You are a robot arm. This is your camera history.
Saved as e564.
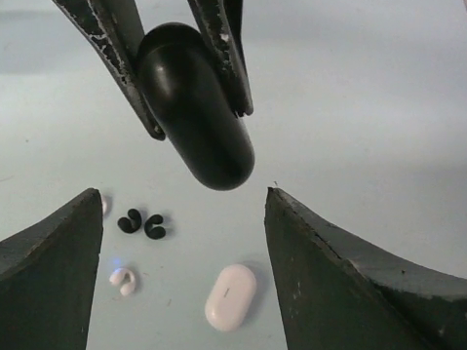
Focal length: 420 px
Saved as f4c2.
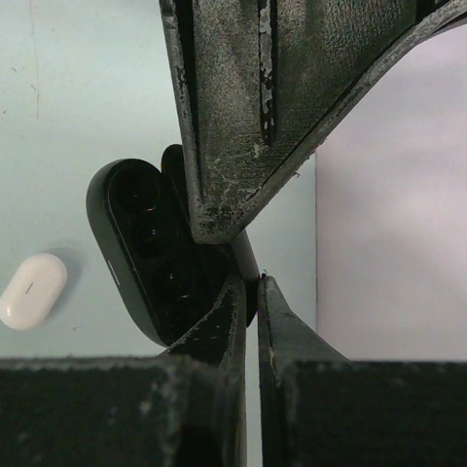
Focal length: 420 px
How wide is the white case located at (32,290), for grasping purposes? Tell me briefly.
Probably around 1.6 inches.
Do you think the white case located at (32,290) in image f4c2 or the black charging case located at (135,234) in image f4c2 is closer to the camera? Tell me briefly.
Should be the black charging case.
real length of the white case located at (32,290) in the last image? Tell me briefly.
I'd put the white case located at (32,290) in the last image at 2.7 inches.
